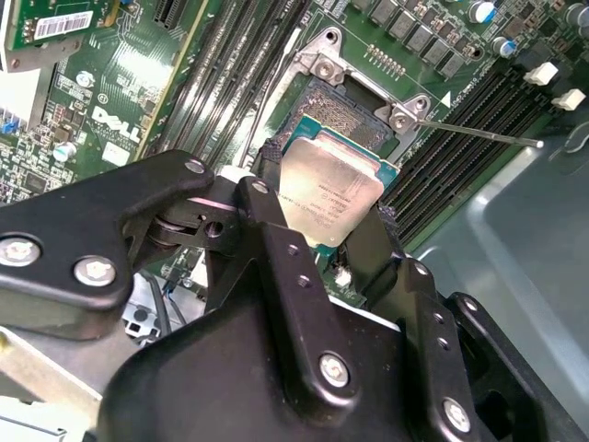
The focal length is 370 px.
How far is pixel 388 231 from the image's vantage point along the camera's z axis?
0.453ft

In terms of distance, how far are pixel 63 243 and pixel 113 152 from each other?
161 millimetres

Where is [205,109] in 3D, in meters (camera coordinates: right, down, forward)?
(-0.044, -0.056, 0.186)

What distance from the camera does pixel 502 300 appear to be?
0.166 m

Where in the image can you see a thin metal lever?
[479, 133]

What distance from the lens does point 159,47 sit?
0.173 m

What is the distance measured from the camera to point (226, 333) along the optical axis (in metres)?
0.065

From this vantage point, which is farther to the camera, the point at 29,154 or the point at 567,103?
the point at 29,154

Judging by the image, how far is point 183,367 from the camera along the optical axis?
5.6 cm

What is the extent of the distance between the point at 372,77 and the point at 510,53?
0.061 meters

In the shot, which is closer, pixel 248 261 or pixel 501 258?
pixel 248 261

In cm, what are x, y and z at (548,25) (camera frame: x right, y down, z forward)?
(11.6, -8.8, 16.3)

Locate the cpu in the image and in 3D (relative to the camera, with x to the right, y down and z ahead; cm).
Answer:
(331, 195), at (1.6, -0.9, 14.8)

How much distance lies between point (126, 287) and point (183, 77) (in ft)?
0.432

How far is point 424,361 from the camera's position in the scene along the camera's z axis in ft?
0.250

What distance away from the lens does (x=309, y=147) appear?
137 mm

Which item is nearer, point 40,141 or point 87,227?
point 87,227

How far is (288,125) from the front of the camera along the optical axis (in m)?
0.190

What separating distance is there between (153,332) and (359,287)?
8.41 inches
